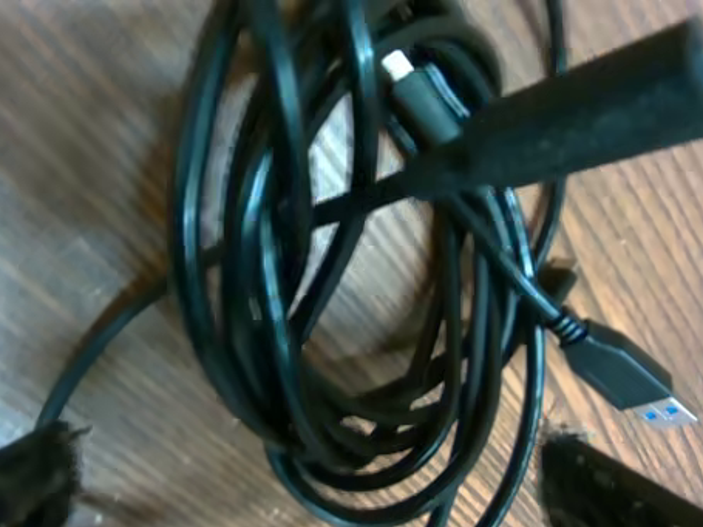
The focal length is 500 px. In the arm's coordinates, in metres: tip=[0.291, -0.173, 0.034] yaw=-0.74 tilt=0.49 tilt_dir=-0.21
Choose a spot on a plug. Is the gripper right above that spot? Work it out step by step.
Plug: at (624, 371)
Where the gripper would land: (281, 417)
Offset right in the picture ~ 0.118 m
Offset up in the picture ~ -0.009 m (as if seen from straight overhead; perspective puts the point's pixel above the landing spot)
Picture right, in the arm's axes = (cos(yaw), sin(yaw)) = (cos(-0.74), sin(-0.74)) = (0.738, -0.674)
Picture up, in the arm's axes = (-sin(yaw), cos(yaw)) = (0.674, 0.738)
Move = offset right * picture right + offset up * picture up = 0.118 * (0.738, -0.674) + (-0.009) * (0.674, 0.738) = (0.081, -0.086) m
New position = tip + move = (0.291, -0.173) + (0.081, -0.086) = (0.372, -0.259) m
Length of the move = sqrt(0.081**2 + (-0.086)**2) = 0.118 m
Lined up (within 0.02 m)? 0.118 >= 0.02, so no
